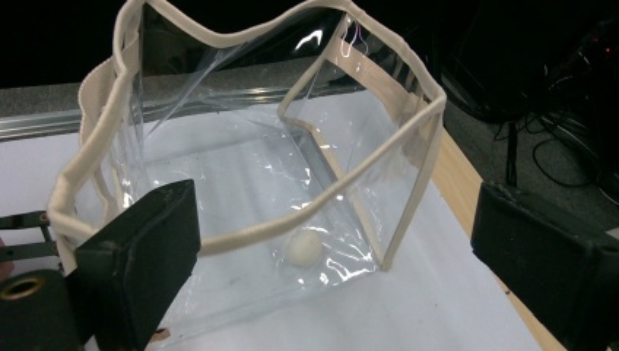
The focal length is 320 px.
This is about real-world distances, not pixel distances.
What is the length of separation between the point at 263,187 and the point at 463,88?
1.444m

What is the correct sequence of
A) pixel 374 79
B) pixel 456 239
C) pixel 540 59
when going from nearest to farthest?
pixel 374 79, pixel 456 239, pixel 540 59

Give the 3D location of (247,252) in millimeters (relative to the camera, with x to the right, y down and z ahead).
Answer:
(-64, 80, 331)

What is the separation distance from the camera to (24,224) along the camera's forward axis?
0.219 meters

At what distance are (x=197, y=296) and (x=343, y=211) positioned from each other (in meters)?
0.180

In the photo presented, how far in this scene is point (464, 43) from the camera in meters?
1.341

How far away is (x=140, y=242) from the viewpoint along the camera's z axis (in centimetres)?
6.3

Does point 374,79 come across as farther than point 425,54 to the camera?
No

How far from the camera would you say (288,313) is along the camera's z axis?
303 mm

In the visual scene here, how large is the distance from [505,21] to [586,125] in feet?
2.315

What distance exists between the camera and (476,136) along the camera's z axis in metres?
1.405

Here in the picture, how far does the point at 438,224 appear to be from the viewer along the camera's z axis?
1.260 ft

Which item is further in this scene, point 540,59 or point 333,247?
point 540,59

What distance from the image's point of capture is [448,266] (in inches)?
13.94

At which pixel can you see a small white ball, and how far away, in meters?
[304, 247], 0.342 meters

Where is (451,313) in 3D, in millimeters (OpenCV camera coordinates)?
(147, 143, 325)

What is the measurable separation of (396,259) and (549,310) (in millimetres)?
290

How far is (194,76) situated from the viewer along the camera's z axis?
10.61 inches
